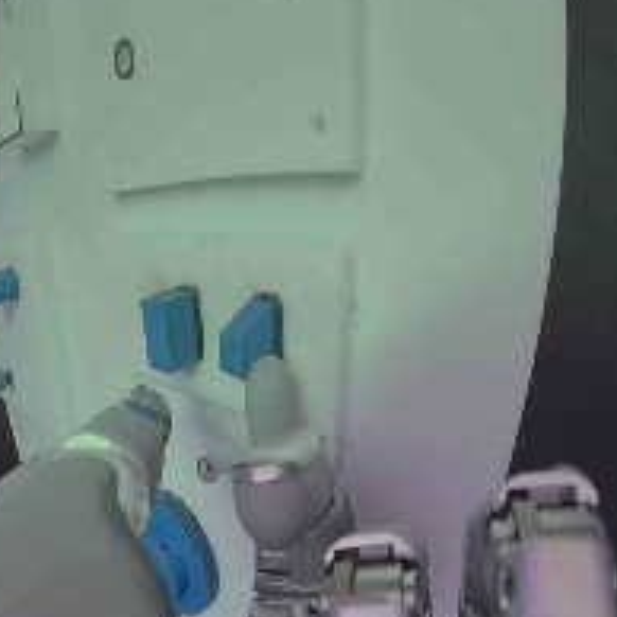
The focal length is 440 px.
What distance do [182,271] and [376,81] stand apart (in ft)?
0.275

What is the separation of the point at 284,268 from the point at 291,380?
27 mm

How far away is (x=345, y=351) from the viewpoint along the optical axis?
5.20 inches

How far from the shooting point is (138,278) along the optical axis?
17.0 centimetres

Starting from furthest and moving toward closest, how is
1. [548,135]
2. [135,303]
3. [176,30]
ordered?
[135,303], [176,30], [548,135]

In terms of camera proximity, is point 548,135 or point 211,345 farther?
point 211,345

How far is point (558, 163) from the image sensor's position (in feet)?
0.319

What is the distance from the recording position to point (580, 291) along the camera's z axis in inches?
3.91

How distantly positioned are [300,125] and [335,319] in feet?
0.148

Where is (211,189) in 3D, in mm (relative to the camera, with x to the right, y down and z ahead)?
(-32, -34, 151)

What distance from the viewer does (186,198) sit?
0.517ft

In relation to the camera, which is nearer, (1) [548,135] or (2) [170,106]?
(1) [548,135]

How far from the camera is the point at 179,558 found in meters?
0.183

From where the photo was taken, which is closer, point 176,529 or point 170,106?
point 170,106

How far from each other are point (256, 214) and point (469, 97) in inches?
2.77

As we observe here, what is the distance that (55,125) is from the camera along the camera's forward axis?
0.186 m

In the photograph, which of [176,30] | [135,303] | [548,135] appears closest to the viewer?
[548,135]

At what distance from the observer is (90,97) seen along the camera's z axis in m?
0.172

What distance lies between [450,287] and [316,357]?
0.142 feet

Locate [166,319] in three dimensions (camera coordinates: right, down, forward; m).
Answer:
(-0.047, 0.002, 0.142)

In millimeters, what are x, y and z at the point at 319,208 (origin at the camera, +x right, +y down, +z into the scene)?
(4, -24, 131)

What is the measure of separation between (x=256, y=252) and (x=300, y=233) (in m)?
0.015

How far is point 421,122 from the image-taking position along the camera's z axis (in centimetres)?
11.1
